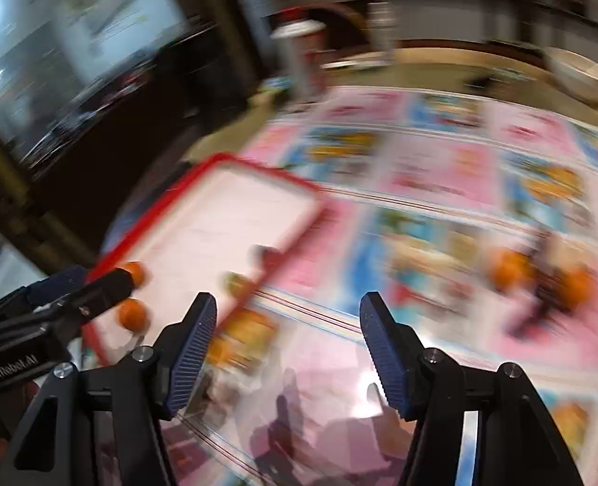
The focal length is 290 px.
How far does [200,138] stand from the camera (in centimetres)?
61.2

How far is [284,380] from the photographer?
0.216m

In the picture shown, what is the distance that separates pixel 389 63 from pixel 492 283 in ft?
1.880

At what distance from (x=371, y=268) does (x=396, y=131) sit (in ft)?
0.754

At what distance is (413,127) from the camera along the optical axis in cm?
37.2

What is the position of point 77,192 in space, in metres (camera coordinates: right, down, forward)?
(-0.958, -0.204, 0.963)

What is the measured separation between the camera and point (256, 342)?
0.797 ft

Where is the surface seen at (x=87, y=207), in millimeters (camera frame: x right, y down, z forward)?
(-942, -144, 1025)

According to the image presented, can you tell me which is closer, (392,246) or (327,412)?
(327,412)

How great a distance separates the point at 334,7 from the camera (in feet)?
3.927

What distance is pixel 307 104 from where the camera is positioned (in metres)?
0.495

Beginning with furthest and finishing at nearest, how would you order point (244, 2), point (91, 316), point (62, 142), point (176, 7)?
point (244, 2), point (176, 7), point (62, 142), point (91, 316)

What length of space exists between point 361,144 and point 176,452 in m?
0.419

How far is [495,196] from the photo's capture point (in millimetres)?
263

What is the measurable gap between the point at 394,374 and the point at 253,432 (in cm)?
17.2

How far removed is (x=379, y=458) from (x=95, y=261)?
1.431m

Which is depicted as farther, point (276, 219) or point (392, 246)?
point (276, 219)

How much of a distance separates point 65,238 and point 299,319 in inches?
50.46

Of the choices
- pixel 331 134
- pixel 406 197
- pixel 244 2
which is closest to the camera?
pixel 406 197

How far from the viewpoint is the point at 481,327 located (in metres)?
0.194

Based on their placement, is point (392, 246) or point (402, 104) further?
point (402, 104)

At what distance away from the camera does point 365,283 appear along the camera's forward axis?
0.827 feet

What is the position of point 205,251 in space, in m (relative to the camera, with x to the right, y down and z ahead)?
(-0.107, 0.010, 0.321)
